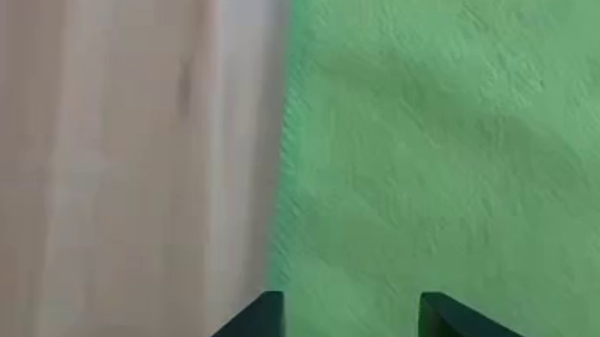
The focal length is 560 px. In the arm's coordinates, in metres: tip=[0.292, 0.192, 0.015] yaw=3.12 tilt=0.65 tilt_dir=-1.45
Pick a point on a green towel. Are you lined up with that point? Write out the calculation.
Green towel: pixel (571, 147)
Going straight down, the gripper lands at: (367, 327)
Offset right in the picture: about 0.054 m
Offset up in the picture: about 0.045 m
Picture right, in the arm's axes = (cos(yaw), sin(yaw)) = (cos(3.12), sin(3.12)) = (-1.000, 0.022)
Picture up, in the arm's axes = (-sin(yaw), cos(yaw)) = (-0.022, -1.000)
Move = offset right * picture right + offset up * picture up = 0.054 * (-1.000, 0.022) + 0.045 * (-0.022, -1.000) = (-0.055, -0.044) m
Target = tip + move = (0.292, 0.192) + (-0.055, -0.044) = (0.237, 0.148) m
Length of the move = sqrt((-0.055)^2 + (-0.044)^2) = 0.070 m
Lined up (within 0.02 m)? 0.070 >= 0.02, so no
